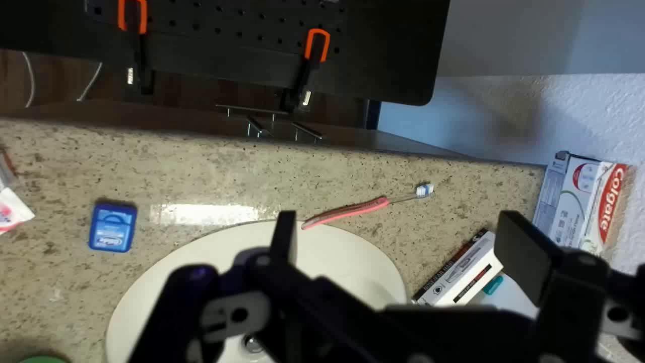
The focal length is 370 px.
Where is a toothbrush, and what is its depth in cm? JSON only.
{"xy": [366, 207], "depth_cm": 50.2}
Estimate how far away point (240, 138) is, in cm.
43.7
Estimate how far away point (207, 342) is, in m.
0.104
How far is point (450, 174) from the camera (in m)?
0.542
